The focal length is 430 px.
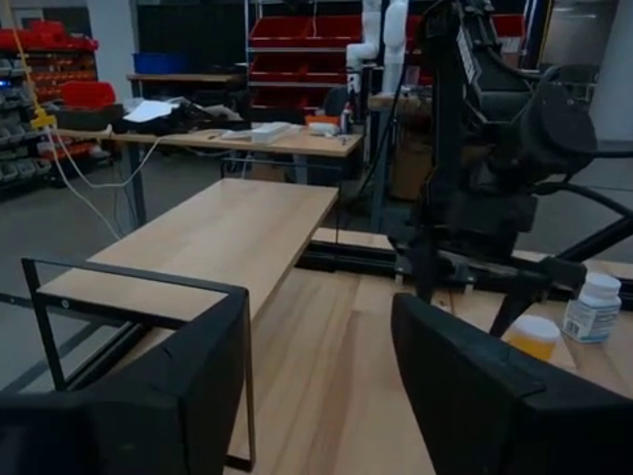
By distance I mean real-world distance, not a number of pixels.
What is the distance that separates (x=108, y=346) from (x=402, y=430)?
345 mm

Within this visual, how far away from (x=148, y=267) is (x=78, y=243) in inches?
116.85

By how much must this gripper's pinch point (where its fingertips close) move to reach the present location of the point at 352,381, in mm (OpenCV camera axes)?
(37, 143, 374)

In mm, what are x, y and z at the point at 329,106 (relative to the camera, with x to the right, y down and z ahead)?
(76, -865, 2832)

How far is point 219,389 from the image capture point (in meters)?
0.074

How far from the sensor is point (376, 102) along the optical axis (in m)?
2.415

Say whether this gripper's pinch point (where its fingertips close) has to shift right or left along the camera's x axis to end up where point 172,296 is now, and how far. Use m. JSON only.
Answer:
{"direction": "left", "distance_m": 0.127}

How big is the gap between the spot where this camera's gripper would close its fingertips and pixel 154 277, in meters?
0.246

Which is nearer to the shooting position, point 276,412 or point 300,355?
point 276,412

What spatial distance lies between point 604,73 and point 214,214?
559.1 cm

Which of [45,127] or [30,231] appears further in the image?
[30,231]

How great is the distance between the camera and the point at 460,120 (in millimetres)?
467

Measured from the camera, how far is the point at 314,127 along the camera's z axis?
255.2 centimetres

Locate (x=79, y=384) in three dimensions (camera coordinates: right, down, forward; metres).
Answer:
(-0.252, 0.157, 0.435)

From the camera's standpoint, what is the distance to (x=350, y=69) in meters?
2.456

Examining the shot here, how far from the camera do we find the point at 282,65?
456.7 centimetres

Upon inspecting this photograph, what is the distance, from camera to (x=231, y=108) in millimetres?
3003

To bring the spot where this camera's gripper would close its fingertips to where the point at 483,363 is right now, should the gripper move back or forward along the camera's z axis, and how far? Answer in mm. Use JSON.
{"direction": "back", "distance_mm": 39}

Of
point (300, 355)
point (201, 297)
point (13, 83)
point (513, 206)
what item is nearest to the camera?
point (201, 297)

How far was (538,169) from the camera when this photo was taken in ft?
1.239

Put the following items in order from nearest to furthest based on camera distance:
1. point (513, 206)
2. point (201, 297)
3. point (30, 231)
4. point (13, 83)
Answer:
point (201, 297), point (513, 206), point (30, 231), point (13, 83)

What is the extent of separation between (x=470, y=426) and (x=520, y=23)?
404.5cm

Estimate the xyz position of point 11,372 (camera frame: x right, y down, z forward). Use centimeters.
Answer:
(-131.4, 58.1, 173.1)

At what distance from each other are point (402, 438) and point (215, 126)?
2.578 m

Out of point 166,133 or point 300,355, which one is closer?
point 300,355

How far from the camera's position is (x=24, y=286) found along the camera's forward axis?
237.0cm

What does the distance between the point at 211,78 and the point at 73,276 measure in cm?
445.0
